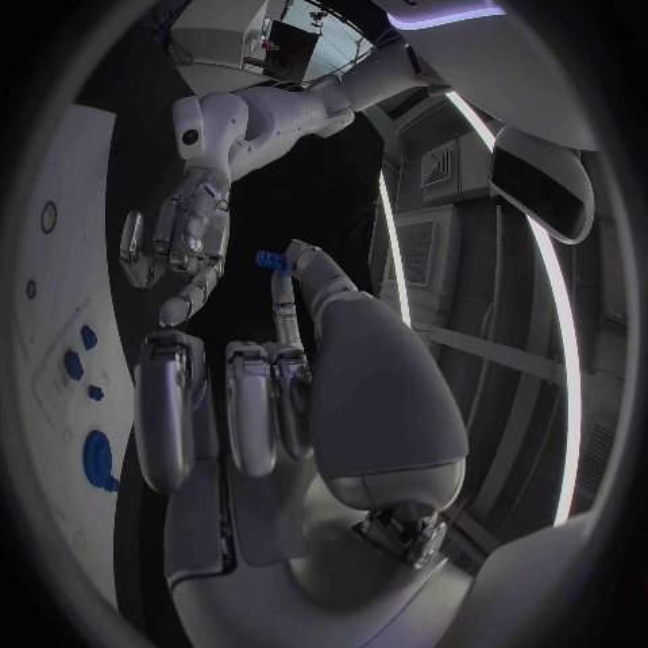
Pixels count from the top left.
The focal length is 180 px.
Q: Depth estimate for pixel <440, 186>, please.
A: 199.7 cm
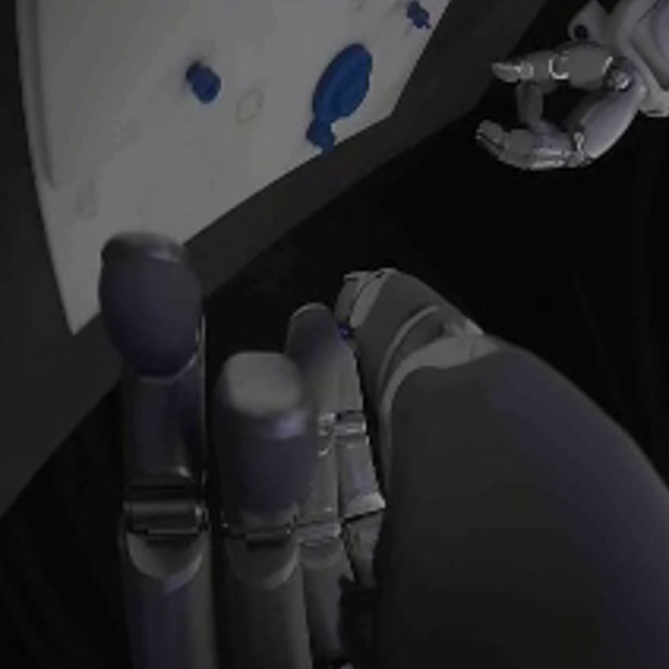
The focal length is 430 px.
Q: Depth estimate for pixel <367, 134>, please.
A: 49.2 cm
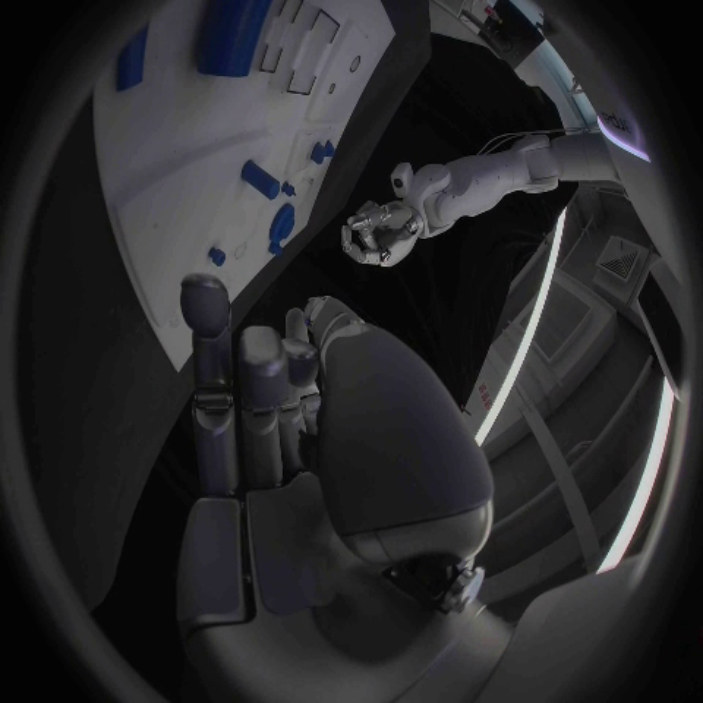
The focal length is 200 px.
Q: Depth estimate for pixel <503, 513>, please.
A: 158.0 cm
